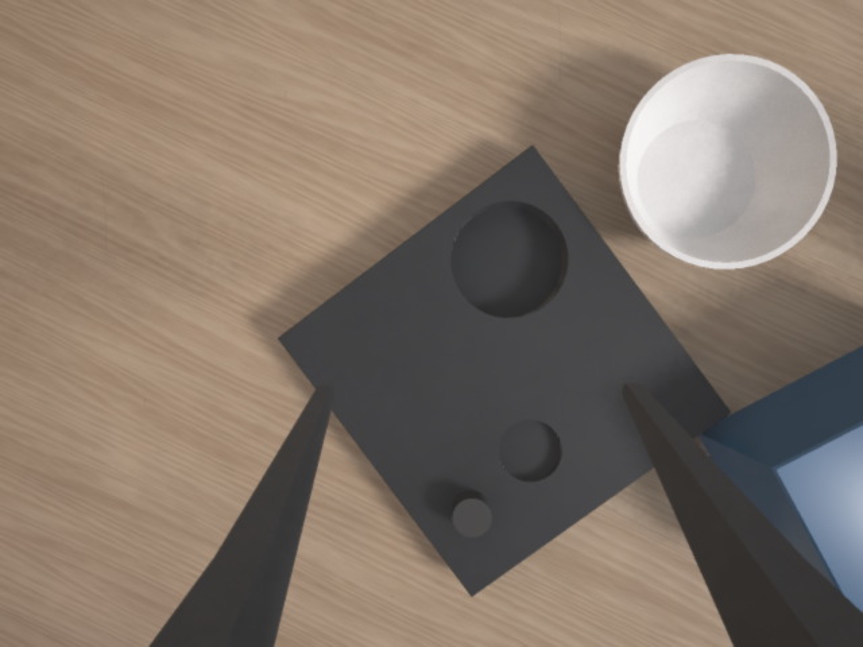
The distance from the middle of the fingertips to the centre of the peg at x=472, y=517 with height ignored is 63 millimetres.
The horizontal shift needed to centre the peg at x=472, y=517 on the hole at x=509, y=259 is 107 millimetres.
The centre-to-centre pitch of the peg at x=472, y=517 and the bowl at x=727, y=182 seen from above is 170 millimetres.
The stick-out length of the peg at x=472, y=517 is 8 millimetres.
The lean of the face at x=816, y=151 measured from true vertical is 21°.
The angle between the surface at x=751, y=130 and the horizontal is 48°.
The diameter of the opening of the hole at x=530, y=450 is 27 millimetres.
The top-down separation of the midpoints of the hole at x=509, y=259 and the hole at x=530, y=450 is 81 millimetres.
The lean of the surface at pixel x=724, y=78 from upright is 29°.
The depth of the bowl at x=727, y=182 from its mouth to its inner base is 20 millimetres.
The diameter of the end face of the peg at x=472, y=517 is 16 millimetres.
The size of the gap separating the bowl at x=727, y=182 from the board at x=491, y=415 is 13 millimetres.
